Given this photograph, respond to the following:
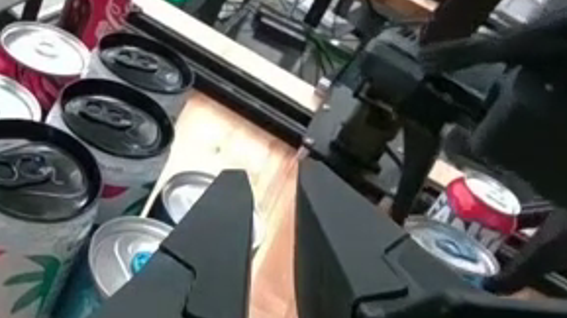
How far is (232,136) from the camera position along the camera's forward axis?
0.71 metres

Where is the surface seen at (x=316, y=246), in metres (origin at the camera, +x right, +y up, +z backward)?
(0.004, -0.011, -0.081)

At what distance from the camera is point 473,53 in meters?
0.32

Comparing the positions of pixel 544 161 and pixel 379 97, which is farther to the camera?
pixel 379 97

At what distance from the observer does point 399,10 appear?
5.580 feet

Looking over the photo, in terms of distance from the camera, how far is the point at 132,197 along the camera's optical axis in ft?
0.89

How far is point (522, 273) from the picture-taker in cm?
35.5

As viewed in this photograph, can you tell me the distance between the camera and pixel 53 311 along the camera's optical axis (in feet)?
0.81

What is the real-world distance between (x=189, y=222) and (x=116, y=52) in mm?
262

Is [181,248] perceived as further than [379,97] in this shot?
No

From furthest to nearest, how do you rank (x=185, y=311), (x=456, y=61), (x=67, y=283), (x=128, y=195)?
(x=456, y=61) → (x=128, y=195) → (x=67, y=283) → (x=185, y=311)

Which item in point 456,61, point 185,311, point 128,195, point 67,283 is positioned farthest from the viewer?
point 456,61

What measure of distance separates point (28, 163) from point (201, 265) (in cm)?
18.1

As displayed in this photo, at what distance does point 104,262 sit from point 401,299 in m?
0.19

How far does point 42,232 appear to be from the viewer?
21.3 centimetres

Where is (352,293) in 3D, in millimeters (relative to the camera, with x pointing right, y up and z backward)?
(7, -13, -68)

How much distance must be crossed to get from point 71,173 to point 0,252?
40 mm

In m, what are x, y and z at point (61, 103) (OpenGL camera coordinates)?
(-0.096, 0.024, -0.265)

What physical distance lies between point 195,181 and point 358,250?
0.23 metres

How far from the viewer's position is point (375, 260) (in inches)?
2.91

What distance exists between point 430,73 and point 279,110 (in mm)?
475

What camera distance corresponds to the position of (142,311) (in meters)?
0.06

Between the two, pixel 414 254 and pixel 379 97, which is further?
pixel 379 97
